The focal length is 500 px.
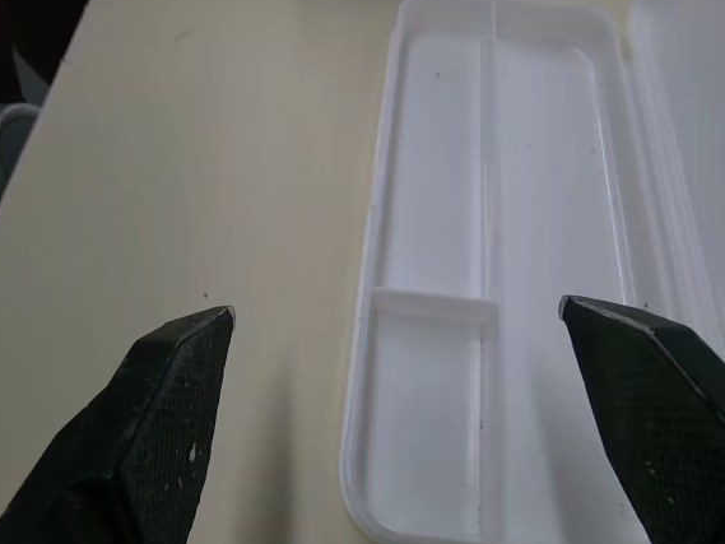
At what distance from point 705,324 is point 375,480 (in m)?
0.099

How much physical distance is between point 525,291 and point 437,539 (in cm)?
7.5

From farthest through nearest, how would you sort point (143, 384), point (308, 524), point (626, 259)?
1. point (626, 259)
2. point (308, 524)
3. point (143, 384)

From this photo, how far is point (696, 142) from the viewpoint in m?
0.155

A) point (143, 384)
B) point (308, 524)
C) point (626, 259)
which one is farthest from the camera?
point (626, 259)

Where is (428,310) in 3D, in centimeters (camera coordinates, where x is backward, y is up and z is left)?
(-15.2, -1.1, -2.0)

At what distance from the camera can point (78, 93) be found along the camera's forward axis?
0.615 feet

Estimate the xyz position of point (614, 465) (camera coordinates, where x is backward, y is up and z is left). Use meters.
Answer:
(-0.085, -0.033, -0.042)

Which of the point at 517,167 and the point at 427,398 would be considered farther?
the point at 517,167

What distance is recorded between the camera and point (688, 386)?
0.067 meters

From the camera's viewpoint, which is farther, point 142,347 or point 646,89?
point 646,89

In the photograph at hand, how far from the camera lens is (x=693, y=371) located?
6.8 centimetres

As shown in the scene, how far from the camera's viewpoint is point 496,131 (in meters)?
0.186

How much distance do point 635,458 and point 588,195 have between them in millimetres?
113

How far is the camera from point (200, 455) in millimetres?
80

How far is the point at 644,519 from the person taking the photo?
0.077 metres

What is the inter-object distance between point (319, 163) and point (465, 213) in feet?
0.175

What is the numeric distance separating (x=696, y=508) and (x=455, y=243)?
0.106 metres

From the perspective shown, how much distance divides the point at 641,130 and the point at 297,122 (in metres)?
0.120

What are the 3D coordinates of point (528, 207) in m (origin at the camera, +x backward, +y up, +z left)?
(-0.170, 0.022, -0.056)

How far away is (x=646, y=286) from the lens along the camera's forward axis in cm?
15.4

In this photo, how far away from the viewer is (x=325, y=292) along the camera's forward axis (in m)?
0.155

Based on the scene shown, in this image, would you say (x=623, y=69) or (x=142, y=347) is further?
(x=623, y=69)
